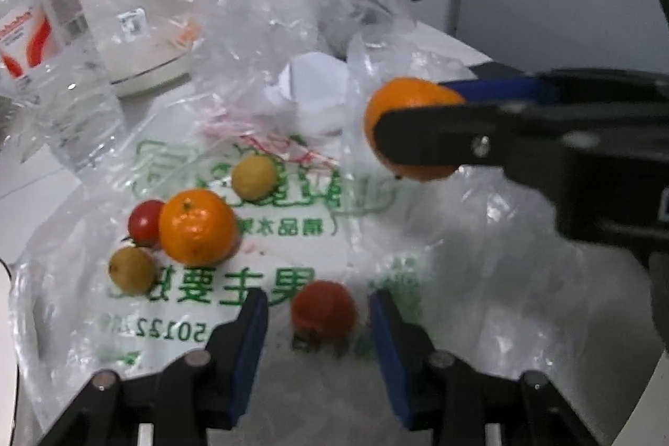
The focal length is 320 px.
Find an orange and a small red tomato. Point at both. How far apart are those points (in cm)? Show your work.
Orange: at (200, 228), depth ~ 14.5 cm
Small red tomato: at (144, 218), depth ~ 15.8 cm
Gap in the image plane ~ 3.9 cm
Depth gap = 15.8 - 14.5 = 1.3 cm
Straight-line distance = sqrt(gap in the image plane**2 + depth gap**2) = sqrt(3.9**2 + 1.3**2) = 4.1 cm
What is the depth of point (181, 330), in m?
0.14
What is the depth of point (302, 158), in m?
0.19
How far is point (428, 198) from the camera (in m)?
0.18
